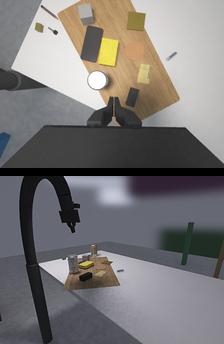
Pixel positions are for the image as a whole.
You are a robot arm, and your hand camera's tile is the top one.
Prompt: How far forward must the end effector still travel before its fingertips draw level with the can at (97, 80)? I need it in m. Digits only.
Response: 0.164

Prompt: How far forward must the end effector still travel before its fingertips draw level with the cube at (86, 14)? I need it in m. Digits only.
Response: 0.288

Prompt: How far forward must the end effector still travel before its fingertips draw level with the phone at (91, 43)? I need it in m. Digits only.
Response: 0.309

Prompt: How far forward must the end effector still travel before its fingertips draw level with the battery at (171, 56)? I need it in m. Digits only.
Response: 0.300

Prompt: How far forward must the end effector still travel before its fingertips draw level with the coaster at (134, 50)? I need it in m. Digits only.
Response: 0.312

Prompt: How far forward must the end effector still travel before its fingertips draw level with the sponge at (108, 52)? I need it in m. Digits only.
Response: 0.279

